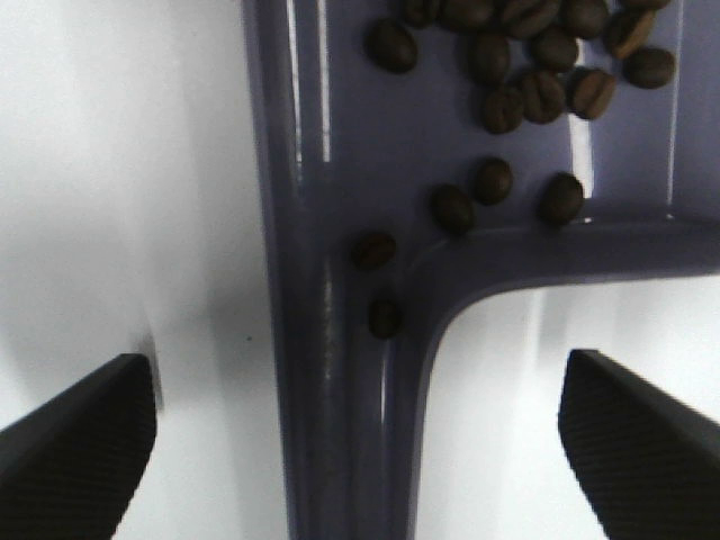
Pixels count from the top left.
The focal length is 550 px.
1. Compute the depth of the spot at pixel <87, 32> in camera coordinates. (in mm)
112 mm.
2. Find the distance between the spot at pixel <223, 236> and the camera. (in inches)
5.4 in.
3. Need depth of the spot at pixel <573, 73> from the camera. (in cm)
13.6 cm.
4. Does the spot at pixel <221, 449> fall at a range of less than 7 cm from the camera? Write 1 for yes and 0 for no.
0
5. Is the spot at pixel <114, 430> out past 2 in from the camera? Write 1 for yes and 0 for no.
1
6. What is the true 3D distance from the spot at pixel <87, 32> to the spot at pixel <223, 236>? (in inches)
2.0 in.
